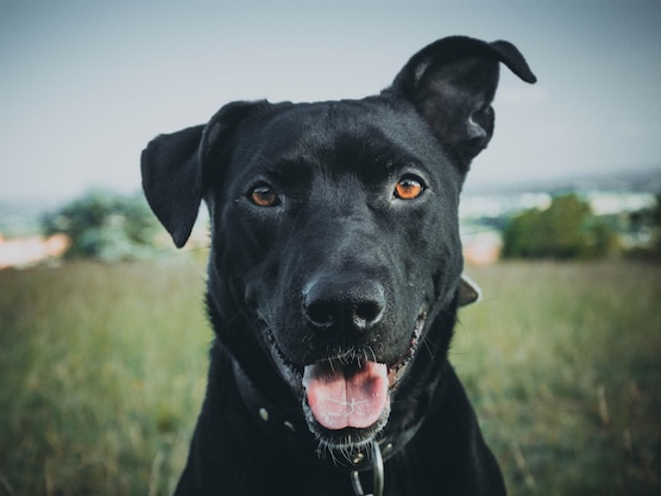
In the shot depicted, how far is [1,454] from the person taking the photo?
379cm

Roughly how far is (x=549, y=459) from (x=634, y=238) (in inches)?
569

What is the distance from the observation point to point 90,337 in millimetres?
5947

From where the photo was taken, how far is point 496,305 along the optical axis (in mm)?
7730

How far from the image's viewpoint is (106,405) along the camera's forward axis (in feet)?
14.6

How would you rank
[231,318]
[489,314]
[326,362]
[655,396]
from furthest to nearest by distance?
[489,314] → [655,396] → [231,318] → [326,362]

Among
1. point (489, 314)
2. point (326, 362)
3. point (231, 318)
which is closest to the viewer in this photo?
point (326, 362)

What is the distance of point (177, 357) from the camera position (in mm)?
5685

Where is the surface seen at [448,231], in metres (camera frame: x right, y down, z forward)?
(0.53, -0.08, 2.52)

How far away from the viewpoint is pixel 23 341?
5735 mm

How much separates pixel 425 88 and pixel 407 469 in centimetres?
187

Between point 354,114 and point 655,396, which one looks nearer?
point 354,114

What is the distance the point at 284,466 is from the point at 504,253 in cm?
1786

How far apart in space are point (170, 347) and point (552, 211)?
48.7 feet

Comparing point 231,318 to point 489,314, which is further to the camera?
point 489,314

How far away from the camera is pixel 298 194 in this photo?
236cm

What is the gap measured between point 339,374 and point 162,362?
390cm

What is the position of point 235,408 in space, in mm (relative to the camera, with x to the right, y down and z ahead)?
(-393, 666, 2292)

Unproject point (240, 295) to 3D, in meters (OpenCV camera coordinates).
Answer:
(-0.41, 0.22, 2.50)

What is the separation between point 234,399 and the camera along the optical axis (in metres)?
2.33

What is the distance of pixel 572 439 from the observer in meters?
4.07

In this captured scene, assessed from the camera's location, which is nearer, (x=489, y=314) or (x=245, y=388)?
(x=245, y=388)

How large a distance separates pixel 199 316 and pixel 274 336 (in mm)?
5099
